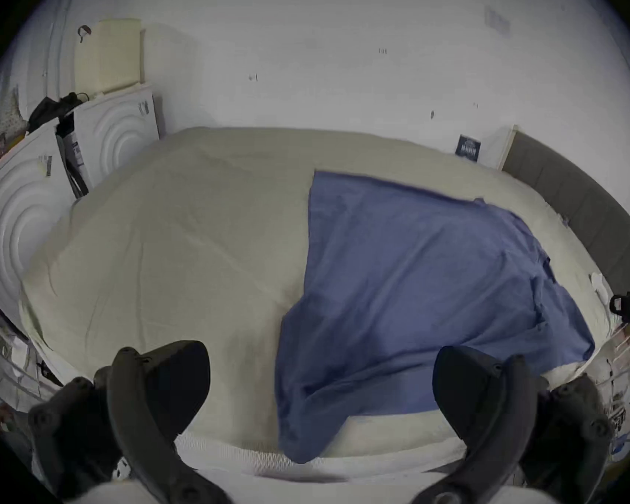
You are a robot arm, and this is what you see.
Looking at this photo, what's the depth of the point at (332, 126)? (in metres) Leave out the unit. 0.99
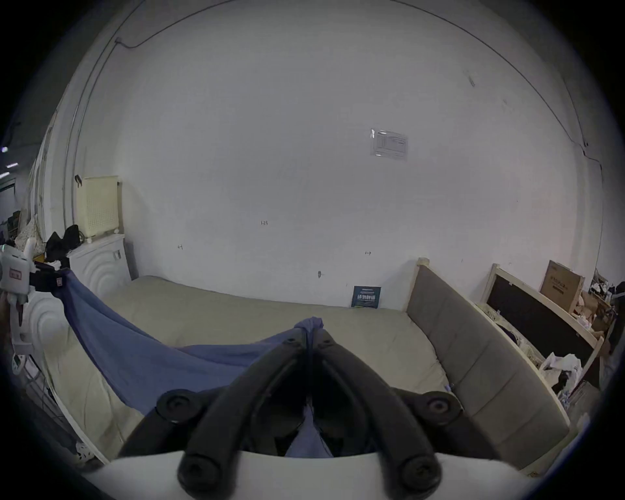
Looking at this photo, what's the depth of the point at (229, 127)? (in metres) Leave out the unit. 0.87
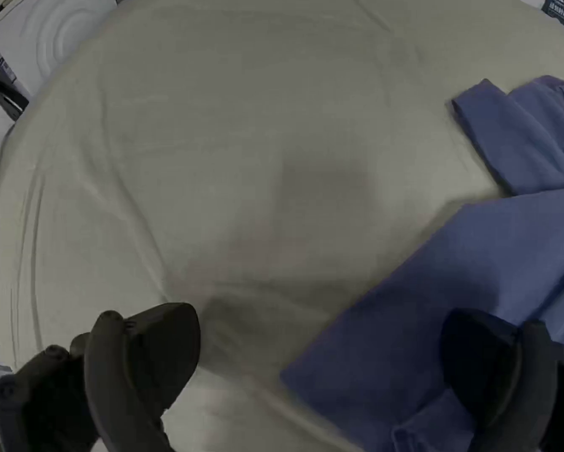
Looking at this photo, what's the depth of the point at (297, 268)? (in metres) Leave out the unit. 0.11
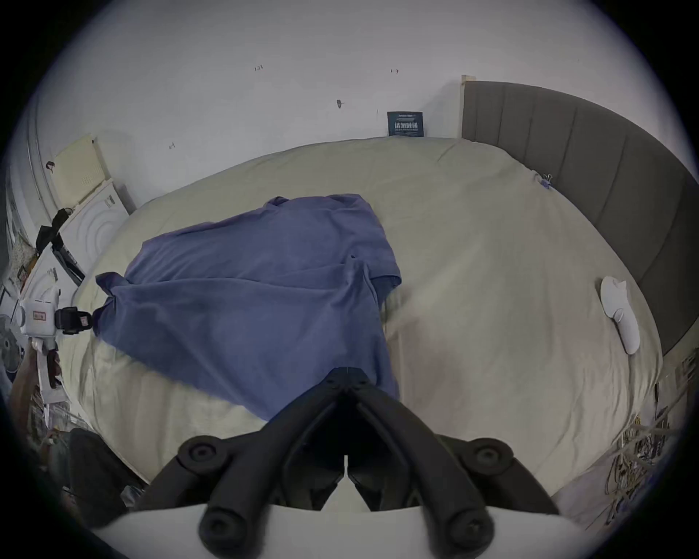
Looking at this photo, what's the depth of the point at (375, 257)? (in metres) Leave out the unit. 0.25
